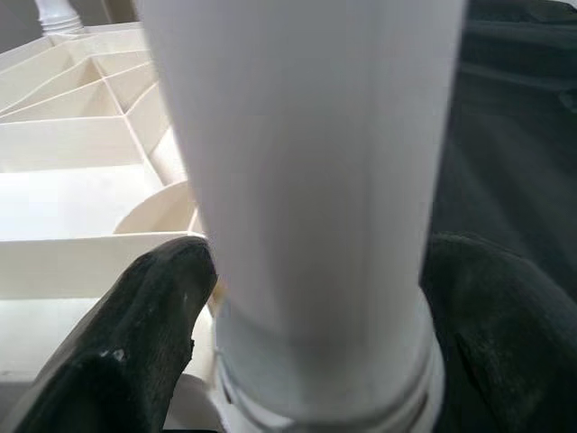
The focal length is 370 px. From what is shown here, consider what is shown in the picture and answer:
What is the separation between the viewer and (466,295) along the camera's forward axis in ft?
0.24

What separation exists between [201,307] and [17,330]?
0.12 metres

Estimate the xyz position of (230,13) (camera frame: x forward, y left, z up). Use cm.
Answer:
(3.7, 0.6, 2.0)

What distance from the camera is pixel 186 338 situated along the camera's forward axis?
76 millimetres

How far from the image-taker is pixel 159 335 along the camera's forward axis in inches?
2.58

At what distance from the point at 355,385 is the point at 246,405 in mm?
23

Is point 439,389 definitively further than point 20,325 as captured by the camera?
No

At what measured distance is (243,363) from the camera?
0.07m

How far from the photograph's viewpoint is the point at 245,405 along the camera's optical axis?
7.1 cm

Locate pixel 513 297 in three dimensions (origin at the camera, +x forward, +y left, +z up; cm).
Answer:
(6.4, -3.9, -1.6)

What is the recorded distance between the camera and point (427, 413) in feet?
0.23

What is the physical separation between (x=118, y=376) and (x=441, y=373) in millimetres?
57

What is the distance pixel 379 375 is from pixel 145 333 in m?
0.04

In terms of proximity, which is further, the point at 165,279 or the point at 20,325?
the point at 20,325

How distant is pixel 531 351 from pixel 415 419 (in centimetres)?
2.5

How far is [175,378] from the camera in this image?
0.07 metres

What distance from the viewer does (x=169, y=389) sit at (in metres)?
0.07

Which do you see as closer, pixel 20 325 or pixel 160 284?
pixel 160 284

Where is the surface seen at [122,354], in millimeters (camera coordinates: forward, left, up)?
(57, 26, -23)

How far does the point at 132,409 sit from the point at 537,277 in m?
0.07

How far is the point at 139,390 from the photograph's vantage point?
0.06 meters
